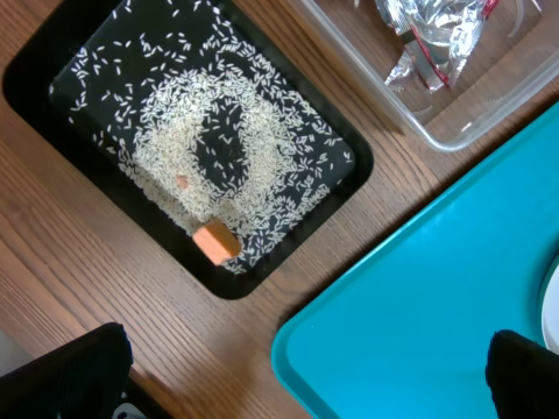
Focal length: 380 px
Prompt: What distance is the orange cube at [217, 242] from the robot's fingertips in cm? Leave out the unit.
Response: 24.1

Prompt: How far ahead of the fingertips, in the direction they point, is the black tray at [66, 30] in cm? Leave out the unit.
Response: 27.2

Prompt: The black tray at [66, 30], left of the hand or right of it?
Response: left

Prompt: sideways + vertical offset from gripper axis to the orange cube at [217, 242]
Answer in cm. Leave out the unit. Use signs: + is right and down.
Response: (-7.9, 9.5)

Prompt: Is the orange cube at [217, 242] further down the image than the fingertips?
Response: no

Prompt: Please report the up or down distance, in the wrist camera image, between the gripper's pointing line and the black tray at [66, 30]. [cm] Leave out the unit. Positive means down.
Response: -6.9

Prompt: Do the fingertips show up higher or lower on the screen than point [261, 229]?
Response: lower

